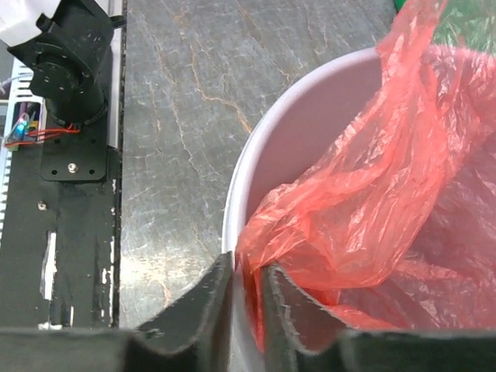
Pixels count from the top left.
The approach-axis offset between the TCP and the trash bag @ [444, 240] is 2.3 in.
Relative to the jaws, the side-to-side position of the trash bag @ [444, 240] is 4.7 in right.
